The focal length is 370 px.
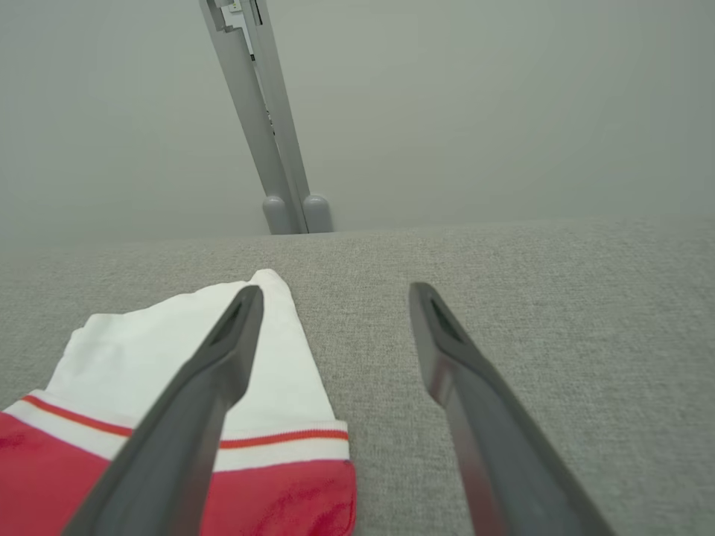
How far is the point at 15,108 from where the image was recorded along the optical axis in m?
0.501

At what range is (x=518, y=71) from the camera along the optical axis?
41.5 centimetres

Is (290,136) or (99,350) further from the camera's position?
(290,136)

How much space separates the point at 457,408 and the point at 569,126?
479 millimetres

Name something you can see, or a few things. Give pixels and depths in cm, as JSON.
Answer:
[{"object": "grey metal post", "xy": [260, 112], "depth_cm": 47.9}]

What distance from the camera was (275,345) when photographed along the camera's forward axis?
185 millimetres

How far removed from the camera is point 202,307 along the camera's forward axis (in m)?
0.209

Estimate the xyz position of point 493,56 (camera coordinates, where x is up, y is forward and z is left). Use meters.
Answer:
(0.229, 0.408, -0.147)

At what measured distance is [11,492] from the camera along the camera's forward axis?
13.1cm

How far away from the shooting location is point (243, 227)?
2.019ft

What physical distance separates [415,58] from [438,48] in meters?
0.025

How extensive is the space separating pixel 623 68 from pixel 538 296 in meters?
0.359

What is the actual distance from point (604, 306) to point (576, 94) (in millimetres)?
341

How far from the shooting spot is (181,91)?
0.470 m

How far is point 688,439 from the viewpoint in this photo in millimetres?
139

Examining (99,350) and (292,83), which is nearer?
(99,350)

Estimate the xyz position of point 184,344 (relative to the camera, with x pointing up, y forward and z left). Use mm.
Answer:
(-41, 191, 93)
